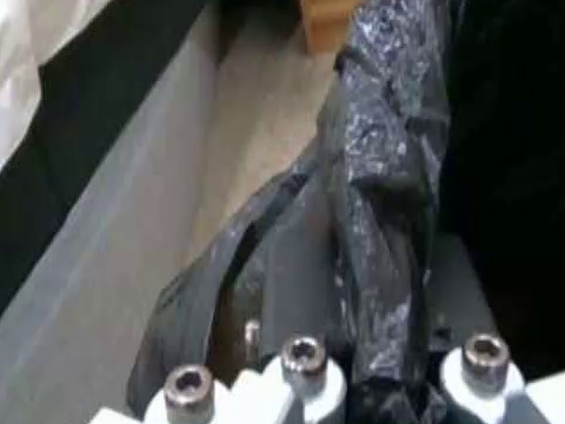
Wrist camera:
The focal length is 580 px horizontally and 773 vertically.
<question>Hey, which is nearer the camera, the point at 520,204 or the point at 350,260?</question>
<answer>the point at 350,260</answer>
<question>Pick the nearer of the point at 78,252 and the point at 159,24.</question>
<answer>the point at 78,252</answer>
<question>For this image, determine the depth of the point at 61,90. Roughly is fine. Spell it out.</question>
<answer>fifty-eight centimetres</answer>
